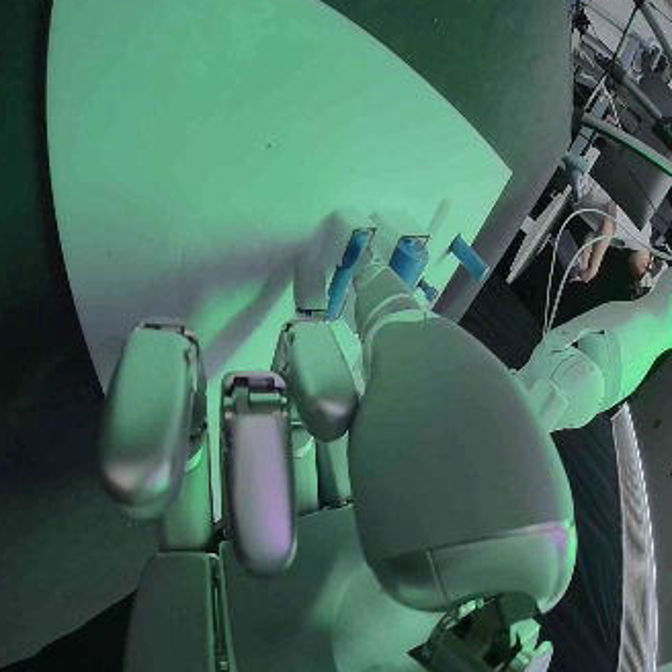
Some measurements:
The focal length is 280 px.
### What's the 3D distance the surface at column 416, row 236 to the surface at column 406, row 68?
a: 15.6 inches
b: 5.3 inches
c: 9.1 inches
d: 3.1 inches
d: 3.1 inches

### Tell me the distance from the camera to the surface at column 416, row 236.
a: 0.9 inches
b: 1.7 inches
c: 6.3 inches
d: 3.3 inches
c: 6.3 inches

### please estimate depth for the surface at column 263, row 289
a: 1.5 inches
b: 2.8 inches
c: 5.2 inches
c: 5.2 inches

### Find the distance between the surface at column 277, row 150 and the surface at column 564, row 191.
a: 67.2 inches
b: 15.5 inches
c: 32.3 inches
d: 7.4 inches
a: 67.2 inches

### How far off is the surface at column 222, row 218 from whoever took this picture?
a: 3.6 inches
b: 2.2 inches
a: 3.6 inches

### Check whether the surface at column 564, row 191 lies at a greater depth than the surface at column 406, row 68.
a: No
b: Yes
b: Yes

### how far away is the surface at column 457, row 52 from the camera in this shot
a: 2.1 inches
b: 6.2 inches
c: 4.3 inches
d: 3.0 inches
c: 4.3 inches

